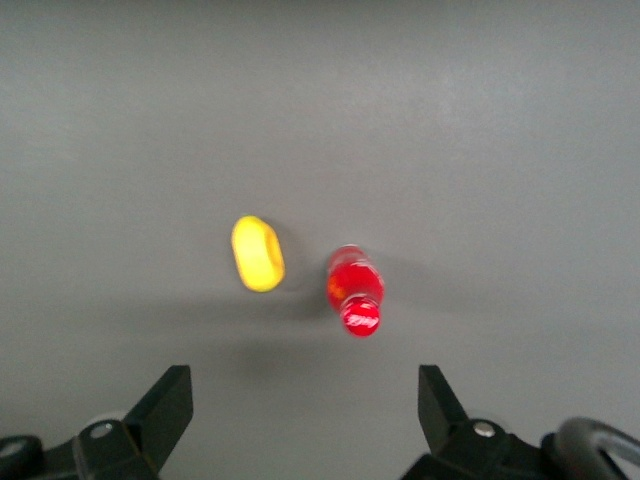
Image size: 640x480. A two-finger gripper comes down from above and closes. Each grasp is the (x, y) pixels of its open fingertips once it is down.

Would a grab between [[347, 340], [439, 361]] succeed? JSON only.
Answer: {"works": false, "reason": "slips"}

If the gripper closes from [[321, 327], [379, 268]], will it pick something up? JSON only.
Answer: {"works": true}

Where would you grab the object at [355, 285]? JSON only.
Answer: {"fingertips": [[320, 299], [397, 297]]}

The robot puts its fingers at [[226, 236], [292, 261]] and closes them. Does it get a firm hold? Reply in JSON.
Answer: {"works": true}

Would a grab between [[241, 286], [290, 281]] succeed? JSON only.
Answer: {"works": true}

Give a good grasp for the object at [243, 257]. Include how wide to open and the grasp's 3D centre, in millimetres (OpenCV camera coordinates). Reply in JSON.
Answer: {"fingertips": [[232, 258], [286, 247]], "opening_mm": 61, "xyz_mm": [-72, 13, 421]}

